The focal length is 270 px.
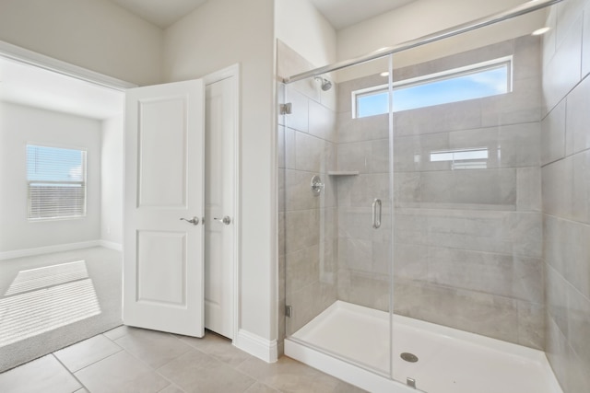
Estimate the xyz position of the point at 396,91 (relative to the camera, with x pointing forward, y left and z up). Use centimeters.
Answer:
(226, -84, 87)

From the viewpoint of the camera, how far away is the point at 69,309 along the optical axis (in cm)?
261

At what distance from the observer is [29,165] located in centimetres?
484

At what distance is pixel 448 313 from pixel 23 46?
3583 millimetres

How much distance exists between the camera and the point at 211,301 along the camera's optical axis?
226 cm

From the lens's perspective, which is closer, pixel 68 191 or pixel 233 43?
pixel 233 43

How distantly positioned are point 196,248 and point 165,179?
628 mm

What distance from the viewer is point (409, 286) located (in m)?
2.32

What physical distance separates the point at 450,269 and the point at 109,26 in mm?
3382

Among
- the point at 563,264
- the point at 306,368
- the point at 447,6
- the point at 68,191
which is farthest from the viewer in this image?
the point at 68,191

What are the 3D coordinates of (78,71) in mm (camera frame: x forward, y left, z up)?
(2043, 1617, 938)

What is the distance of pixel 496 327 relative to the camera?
1995 millimetres

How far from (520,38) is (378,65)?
3.12 ft

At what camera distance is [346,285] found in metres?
2.50

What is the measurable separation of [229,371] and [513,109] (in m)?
2.62

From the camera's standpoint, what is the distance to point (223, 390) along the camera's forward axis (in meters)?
1.59

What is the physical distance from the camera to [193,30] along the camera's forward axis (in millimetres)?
2373

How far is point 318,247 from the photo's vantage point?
2348 millimetres

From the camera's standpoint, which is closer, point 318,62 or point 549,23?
point 549,23

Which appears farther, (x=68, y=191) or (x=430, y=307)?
(x=68, y=191)

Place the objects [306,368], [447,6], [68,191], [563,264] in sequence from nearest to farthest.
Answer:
1. [563,264]
2. [306,368]
3. [447,6]
4. [68,191]

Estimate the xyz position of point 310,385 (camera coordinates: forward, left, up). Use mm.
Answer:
(1646, -92, -1139)

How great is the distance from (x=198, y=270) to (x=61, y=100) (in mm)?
4480
